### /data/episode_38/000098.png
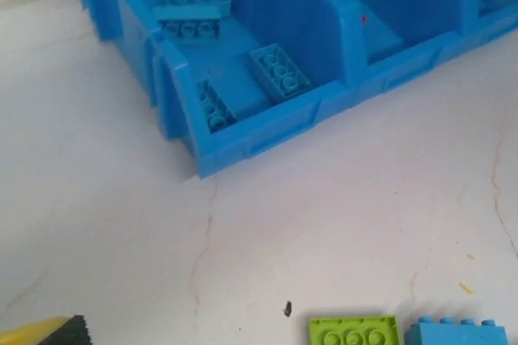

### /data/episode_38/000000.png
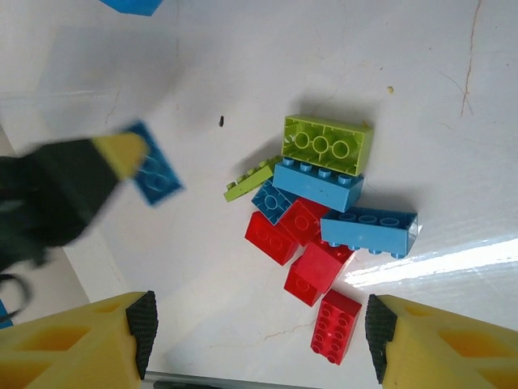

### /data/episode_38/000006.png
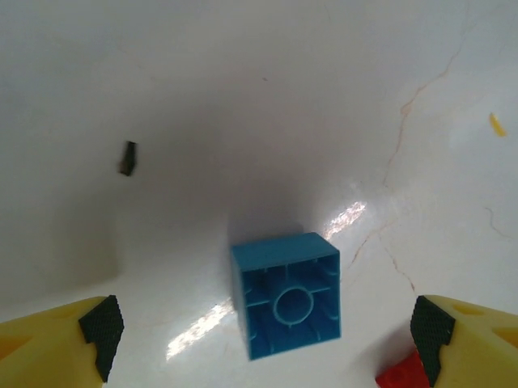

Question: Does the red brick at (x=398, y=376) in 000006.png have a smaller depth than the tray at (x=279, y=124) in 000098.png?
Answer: Yes.

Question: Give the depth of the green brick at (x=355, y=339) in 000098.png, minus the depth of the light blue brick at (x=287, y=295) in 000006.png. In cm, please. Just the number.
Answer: 22.2

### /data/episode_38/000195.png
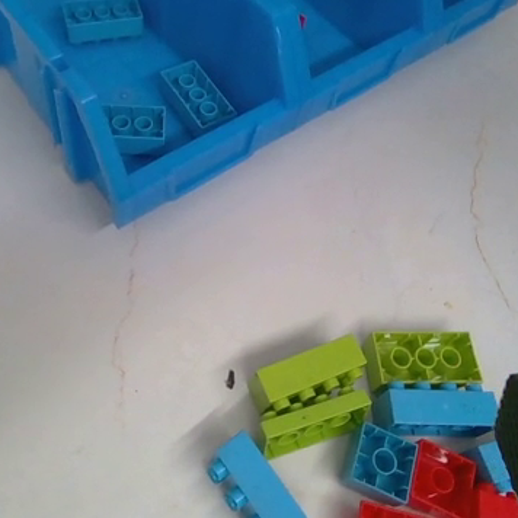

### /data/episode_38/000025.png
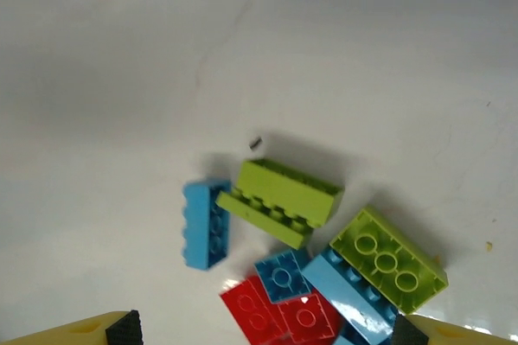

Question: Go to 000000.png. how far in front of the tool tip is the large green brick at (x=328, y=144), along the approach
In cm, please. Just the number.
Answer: 15.5

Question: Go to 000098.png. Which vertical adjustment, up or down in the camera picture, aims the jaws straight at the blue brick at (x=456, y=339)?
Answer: down

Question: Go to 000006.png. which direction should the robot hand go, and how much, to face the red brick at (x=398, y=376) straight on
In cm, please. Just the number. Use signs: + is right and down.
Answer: 5.9, 6.1

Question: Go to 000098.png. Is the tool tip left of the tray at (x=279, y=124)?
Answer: No.

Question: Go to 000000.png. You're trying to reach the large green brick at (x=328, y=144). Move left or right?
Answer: right

